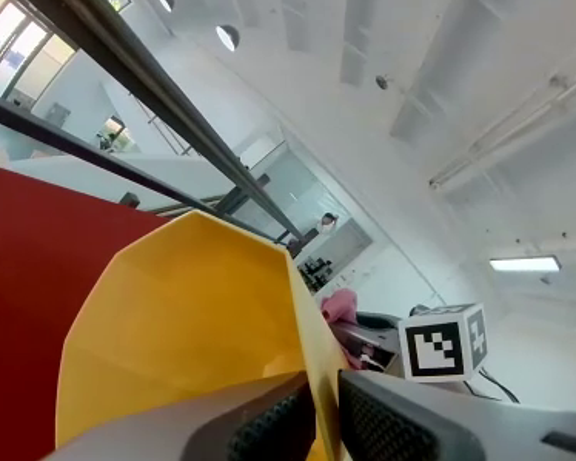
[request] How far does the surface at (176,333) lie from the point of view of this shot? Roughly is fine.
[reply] 167 mm
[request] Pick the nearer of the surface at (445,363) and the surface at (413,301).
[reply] the surface at (445,363)
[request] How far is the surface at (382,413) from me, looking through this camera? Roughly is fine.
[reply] 66 mm
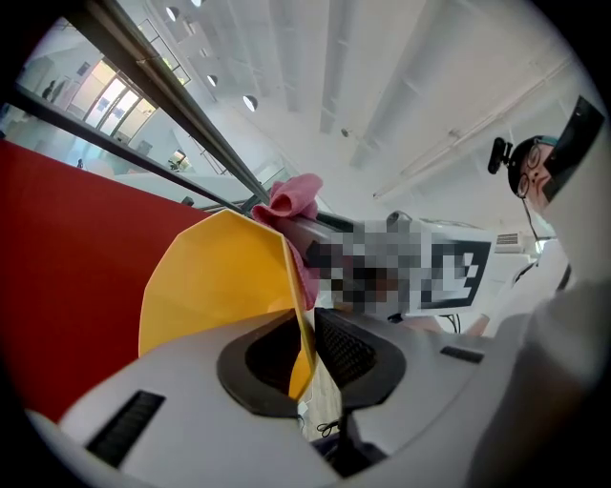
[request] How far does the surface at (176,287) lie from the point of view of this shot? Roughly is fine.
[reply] 105 mm
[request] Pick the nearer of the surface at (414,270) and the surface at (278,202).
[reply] the surface at (414,270)
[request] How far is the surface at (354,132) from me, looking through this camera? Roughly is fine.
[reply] 1835 mm
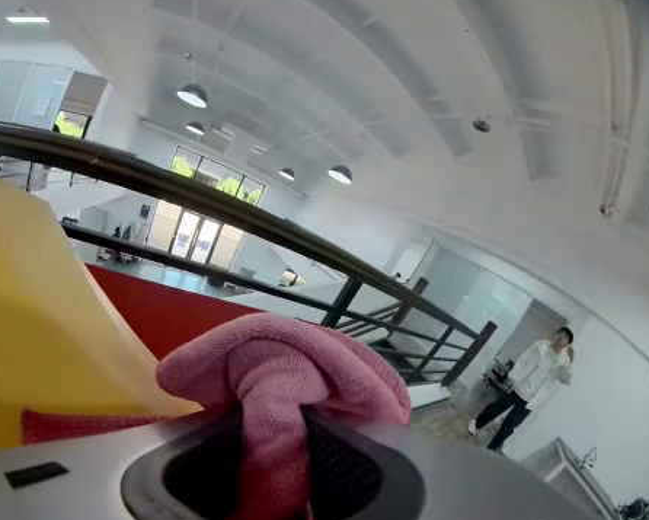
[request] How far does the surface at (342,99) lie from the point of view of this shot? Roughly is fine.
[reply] 3853 mm
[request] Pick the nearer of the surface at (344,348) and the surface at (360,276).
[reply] the surface at (344,348)
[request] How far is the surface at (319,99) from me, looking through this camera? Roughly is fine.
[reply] 4000 mm
